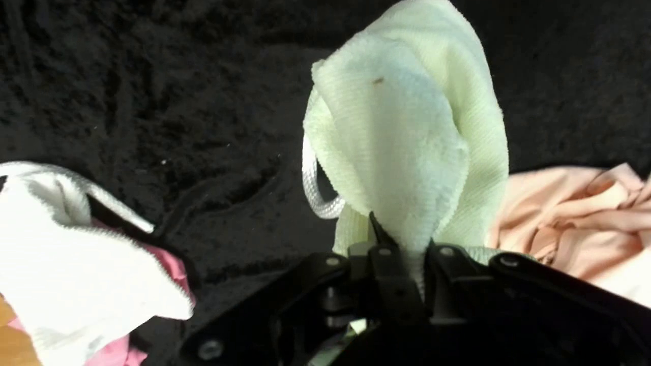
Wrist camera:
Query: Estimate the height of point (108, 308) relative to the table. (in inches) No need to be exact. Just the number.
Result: 2
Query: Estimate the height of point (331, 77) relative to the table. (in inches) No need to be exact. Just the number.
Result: 7
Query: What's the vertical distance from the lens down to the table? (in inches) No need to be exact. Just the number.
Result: 14
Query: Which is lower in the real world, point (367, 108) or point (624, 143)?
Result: point (624, 143)
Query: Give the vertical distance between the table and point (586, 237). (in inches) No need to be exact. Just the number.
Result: 2
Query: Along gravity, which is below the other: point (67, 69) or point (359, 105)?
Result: point (67, 69)
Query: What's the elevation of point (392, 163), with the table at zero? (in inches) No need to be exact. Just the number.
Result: 8
